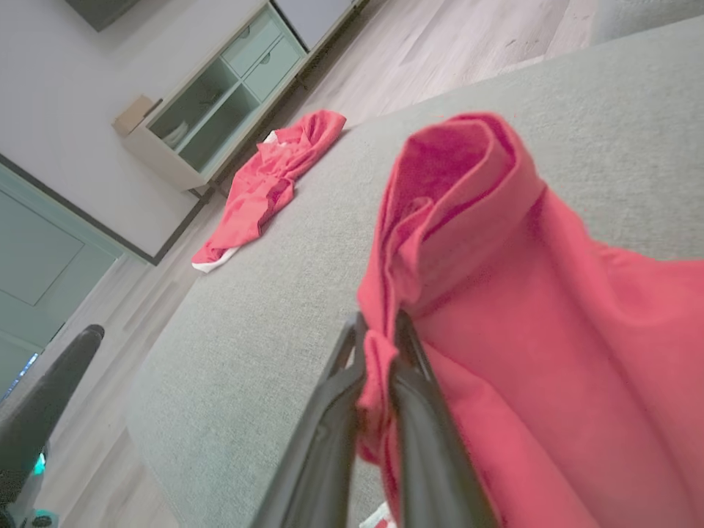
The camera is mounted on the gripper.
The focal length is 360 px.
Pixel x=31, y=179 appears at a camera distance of 169 centimetres.
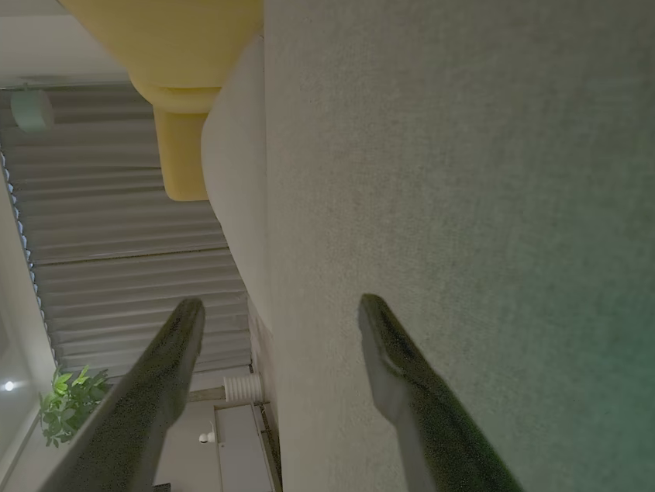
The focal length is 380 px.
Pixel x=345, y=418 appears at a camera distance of 21 centimetres.
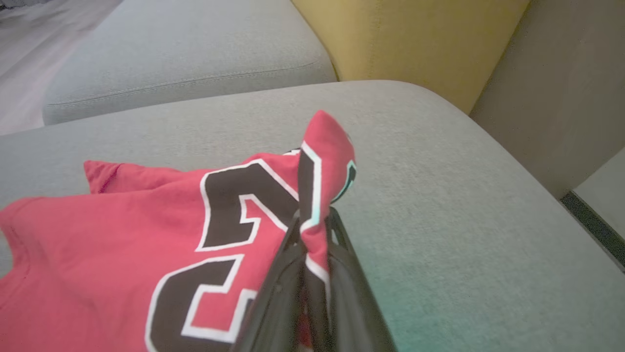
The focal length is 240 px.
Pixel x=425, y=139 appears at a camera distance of 26 centimetres.
